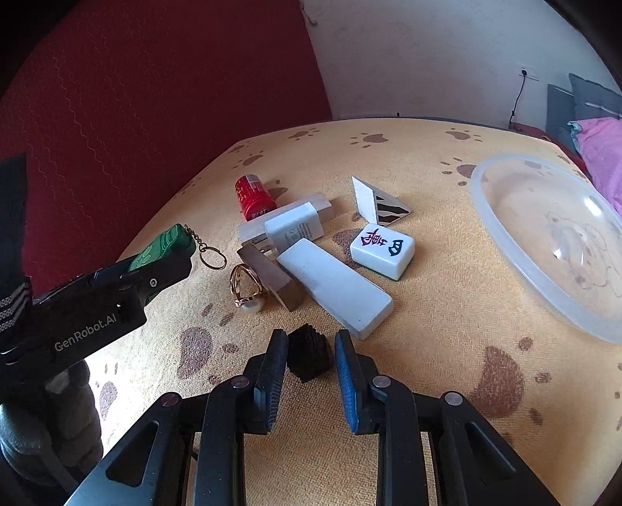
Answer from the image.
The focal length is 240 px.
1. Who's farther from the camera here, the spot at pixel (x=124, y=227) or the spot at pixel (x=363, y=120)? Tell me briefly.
That would be the spot at pixel (x=363, y=120).
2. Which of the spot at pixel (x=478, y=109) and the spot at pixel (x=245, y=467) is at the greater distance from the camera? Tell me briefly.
That's the spot at pixel (x=478, y=109).
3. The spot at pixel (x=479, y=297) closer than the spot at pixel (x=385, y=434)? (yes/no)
no
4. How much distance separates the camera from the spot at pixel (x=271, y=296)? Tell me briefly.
Roughly 7.0 inches from the viewpoint.
